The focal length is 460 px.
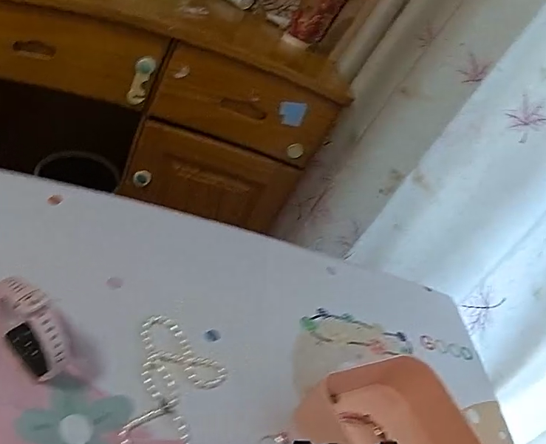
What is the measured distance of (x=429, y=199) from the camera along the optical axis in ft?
1.855

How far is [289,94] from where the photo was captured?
2.681 ft

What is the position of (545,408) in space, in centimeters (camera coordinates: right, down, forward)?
(28.6, 18.4, 38.4)

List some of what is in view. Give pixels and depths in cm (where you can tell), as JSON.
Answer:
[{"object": "pink-strapped watch", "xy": [33, 334]}, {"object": "wooden desk", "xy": [59, 64], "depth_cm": 72.8}, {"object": "pearl necklace", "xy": [164, 378]}]

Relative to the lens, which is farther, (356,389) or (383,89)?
(383,89)

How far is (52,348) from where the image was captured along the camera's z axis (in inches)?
9.21

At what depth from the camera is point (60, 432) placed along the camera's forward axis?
235 millimetres

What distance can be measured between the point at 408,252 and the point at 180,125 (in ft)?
1.576

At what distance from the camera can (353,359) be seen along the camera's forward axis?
0.394 metres

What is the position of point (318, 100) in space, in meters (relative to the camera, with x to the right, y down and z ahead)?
(0.078, -0.229, 0.828)

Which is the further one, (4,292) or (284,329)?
(284,329)

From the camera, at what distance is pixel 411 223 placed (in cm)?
58.7

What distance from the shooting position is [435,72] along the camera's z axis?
0.652 meters

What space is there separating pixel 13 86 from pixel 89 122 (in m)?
0.180

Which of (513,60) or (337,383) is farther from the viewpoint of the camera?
(513,60)

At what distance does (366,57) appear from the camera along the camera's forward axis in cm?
88.9

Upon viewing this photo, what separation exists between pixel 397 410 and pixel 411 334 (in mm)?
117

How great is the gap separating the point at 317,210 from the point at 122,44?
0.472 meters
